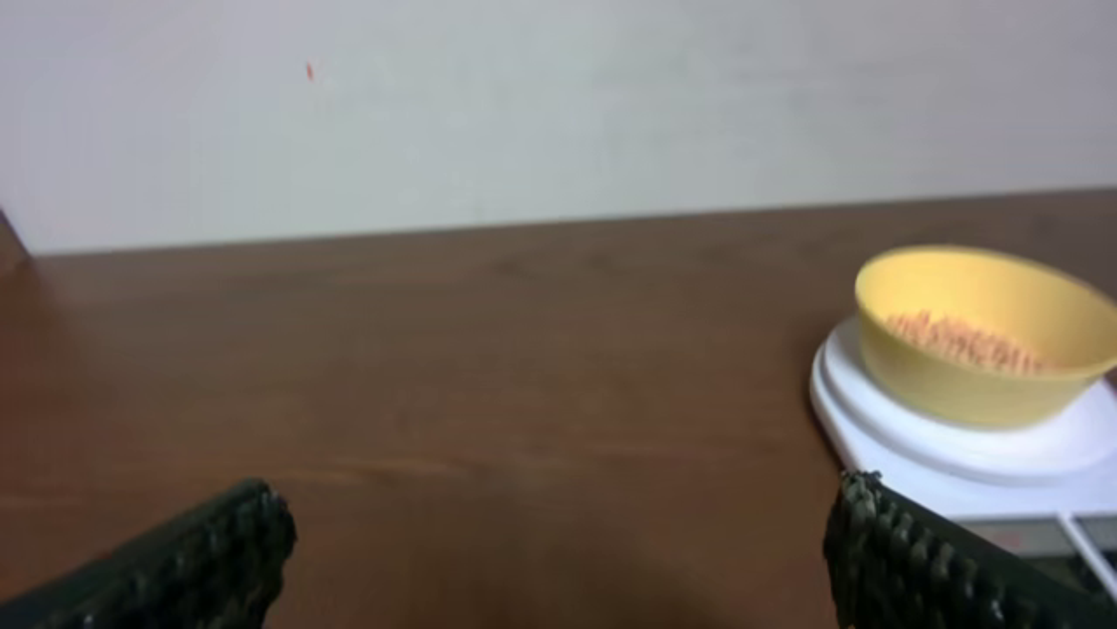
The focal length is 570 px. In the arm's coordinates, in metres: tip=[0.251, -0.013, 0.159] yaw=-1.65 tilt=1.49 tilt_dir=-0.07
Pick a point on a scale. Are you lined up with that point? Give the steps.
Scale: at (1021, 483)
Going straight down, the gripper lands: below the image
Gap right in the image ≈ 0.213 m
Gap up in the image ≈ 0.124 m
Image right, in the arm's axes = (cos(yaw), sin(yaw)) = (cos(-1.65), sin(-1.65)) = (-0.079, -0.997)
Image up, in the arm's axes = (-sin(yaw), cos(yaw)) = (0.997, -0.079)
Move = gap right × image right + gap up × image up = 0.213 × (-0.079, -0.997) + 0.124 × (0.997, -0.079) = (0.107, -0.222) m
New position = tip + move = (0.251, -0.013) + (0.107, -0.222) = (0.358, -0.235) m
Length of the move = √(0.107² + (-0.222)²) = 0.246 m
Lined up (within 0.02 m)? 0.246 ≥ 0.02, so no
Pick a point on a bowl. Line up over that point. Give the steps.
Bowl: at (995, 289)
Going straight down, the gripper lands: below the image
Gap right in the image ≈ 0.249 m
Gap up in the image ≈ 0.226 m
Image right, in the arm's axes = (cos(yaw), sin(yaw)) = (cos(-1.65), sin(-1.65)) = (-0.079, -0.997)
Image up, in the arm's axes = (-sin(yaw), cos(yaw)) = (0.997, -0.079)
Move = gap right × image right + gap up × image up = 0.249 × (-0.079, -0.997) + 0.226 × (0.997, -0.079) = (0.206, -0.266) m
New position = tip + move = (0.251, -0.013) + (0.206, -0.266) = (0.457, -0.279) m
Length of the move = √(0.206² + (-0.266)²) = 0.336 m
Lined up before the move (within 0.02 m)? 0.336 ≥ 0.02, so no
